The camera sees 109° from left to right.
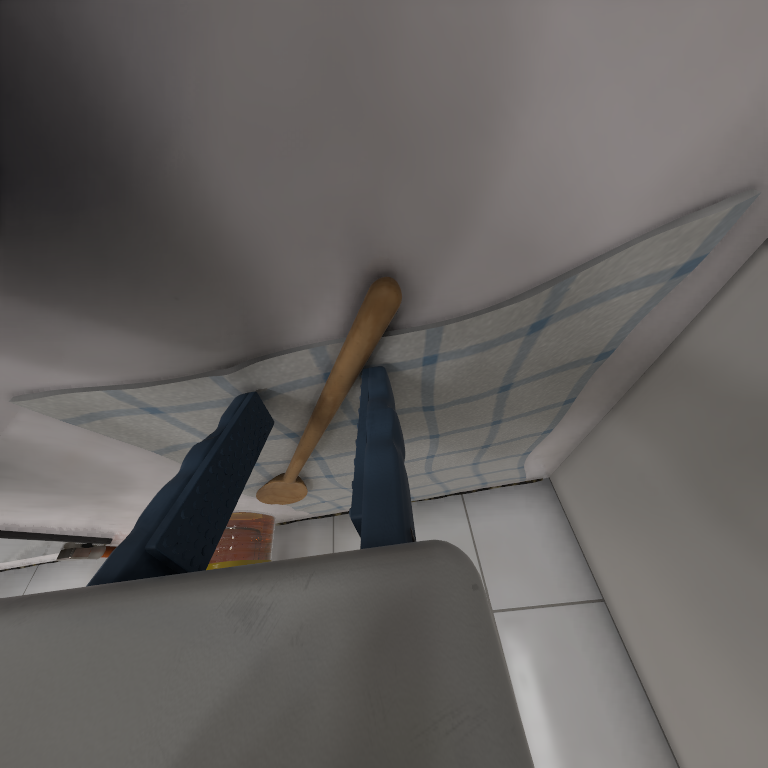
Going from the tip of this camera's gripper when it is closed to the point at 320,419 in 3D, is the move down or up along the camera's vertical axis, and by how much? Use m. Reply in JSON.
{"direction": "down", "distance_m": 0.019}

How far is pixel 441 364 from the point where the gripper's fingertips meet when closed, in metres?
0.041

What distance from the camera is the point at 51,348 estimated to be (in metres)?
0.109

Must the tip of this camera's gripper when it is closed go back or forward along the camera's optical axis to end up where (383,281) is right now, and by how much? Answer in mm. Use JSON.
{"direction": "back", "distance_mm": 44}

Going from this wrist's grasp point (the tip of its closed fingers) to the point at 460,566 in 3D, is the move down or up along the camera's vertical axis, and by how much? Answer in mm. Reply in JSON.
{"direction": "down", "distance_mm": 29}

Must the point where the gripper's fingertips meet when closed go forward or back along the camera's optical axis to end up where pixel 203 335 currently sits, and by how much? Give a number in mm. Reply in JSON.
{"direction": "back", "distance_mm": 25}

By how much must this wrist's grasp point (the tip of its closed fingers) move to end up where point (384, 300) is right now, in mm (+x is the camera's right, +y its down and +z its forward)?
(9, -30, -44)

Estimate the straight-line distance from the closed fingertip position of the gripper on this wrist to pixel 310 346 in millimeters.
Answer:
34

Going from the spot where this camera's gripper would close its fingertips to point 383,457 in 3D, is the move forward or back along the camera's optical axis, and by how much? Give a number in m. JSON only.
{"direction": "back", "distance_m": 0.056}

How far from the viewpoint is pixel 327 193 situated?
0.076 metres

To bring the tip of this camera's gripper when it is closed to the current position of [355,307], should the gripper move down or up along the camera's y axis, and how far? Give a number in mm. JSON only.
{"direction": "up", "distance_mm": 32}

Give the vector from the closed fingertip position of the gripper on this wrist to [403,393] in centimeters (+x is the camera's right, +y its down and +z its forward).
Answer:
(2.0, 0.4, 2.3)

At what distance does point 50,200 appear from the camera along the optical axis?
0.070 meters

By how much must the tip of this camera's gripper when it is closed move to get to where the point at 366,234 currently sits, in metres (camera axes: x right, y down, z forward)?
(0.003, -0.049, -0.051)

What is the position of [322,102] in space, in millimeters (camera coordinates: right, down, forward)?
(-14, -64, 61)

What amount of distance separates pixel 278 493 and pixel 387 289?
271mm

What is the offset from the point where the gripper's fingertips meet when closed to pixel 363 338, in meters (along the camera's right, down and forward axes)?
(0.001, -0.019, -0.031)

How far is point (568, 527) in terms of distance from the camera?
350mm
